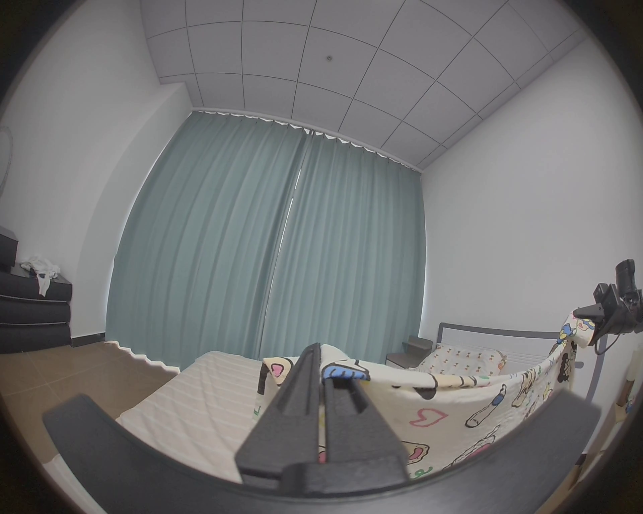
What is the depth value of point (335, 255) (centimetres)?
~164.1 centimetres
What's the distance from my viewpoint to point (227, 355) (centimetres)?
~106.6 centimetres
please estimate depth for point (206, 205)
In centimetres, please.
~142.7 centimetres
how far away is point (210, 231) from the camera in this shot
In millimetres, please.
~1400 millimetres
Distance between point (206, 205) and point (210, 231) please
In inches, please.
~10.6 inches
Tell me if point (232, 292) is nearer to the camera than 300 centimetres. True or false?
True
